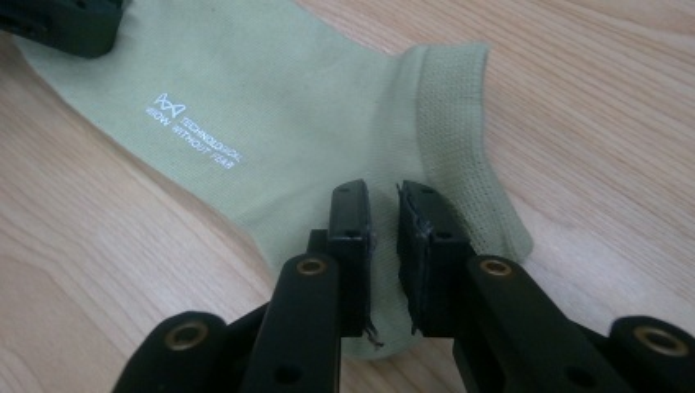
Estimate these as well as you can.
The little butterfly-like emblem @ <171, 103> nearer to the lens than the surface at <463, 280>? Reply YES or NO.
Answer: NO
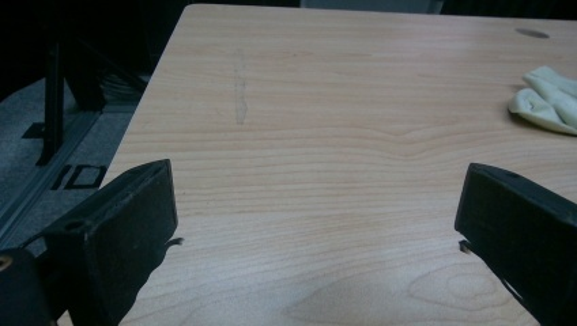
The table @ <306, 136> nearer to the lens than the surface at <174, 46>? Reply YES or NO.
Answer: YES
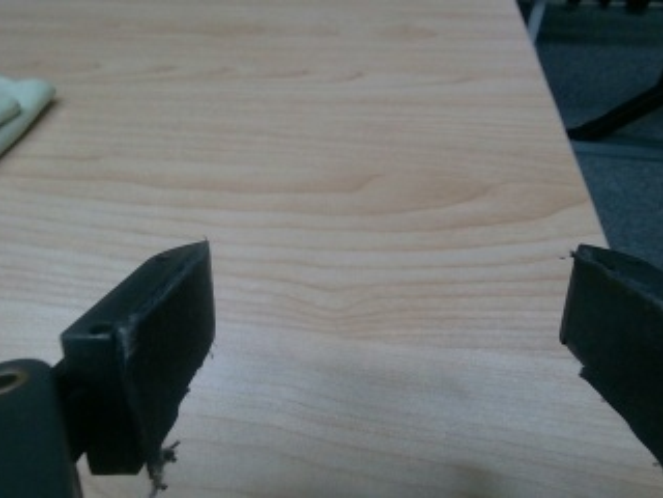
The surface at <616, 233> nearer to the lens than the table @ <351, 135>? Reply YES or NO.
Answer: NO
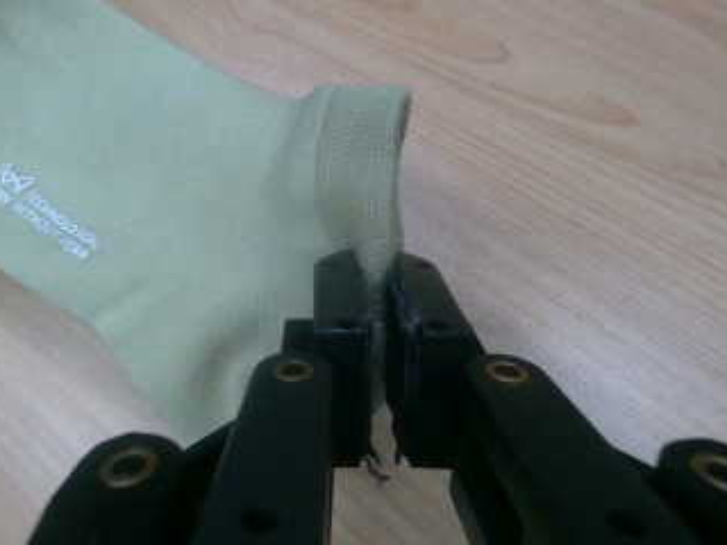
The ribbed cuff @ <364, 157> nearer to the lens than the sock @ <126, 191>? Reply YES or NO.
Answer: YES
